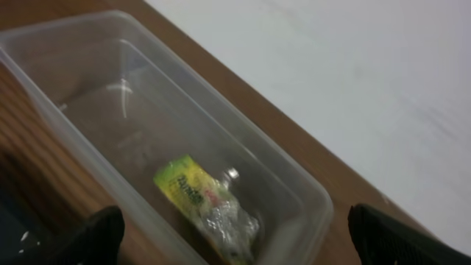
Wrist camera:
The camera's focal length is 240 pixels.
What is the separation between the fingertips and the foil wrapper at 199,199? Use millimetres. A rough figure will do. 179
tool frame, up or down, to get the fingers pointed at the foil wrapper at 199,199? down
